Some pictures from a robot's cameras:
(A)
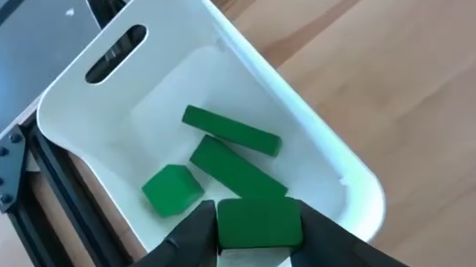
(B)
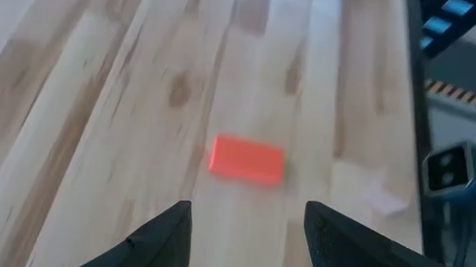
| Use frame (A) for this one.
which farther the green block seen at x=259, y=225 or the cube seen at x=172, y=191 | cube |
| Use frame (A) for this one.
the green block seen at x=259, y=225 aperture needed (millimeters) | 14 |
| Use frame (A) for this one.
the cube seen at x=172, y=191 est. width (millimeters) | 38 |
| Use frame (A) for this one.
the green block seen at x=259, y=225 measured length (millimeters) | 24 |
